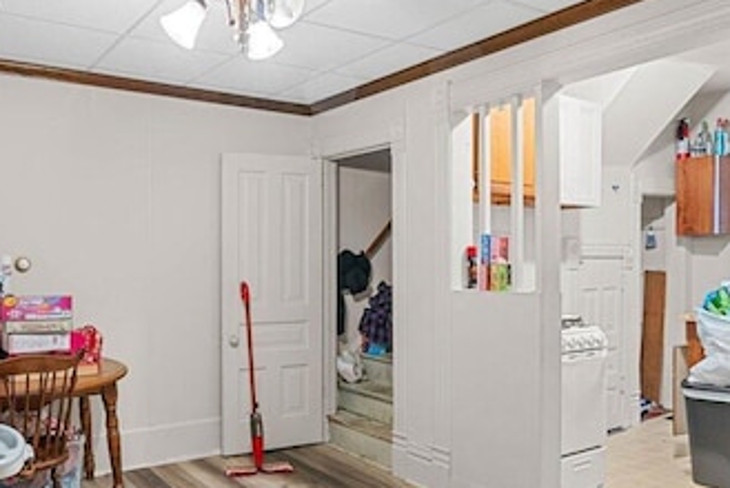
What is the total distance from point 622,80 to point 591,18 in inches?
55.4

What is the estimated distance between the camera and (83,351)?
120 inches

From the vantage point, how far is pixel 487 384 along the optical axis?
3618 mm

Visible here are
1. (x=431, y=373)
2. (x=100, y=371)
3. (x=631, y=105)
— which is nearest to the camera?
(x=100, y=371)

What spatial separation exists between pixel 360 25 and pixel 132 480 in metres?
2.82

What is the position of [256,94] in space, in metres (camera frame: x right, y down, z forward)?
(-0.74, -0.99, 4.55)

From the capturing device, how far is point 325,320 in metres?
4.87

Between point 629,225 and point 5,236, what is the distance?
4426 millimetres

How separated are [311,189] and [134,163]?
1265 mm

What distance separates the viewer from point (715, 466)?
4185 mm

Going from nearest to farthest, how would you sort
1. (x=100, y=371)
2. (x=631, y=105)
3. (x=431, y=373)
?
(x=100, y=371) → (x=431, y=373) → (x=631, y=105)

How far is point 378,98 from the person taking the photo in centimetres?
439

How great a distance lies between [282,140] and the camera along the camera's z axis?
4.85m

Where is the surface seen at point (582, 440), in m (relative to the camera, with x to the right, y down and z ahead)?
(1.16, 1.08, 3.88)

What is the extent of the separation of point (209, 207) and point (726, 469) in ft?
11.2

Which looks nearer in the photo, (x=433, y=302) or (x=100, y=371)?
(x=100, y=371)

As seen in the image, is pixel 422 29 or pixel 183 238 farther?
pixel 183 238

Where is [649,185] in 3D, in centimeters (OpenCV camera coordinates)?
(217, -44, 581)

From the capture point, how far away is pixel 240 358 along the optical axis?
4.45 meters

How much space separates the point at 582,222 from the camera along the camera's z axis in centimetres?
521

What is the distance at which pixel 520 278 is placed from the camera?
147 inches

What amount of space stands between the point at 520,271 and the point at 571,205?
64 cm

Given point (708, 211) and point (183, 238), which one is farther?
point (708, 211)
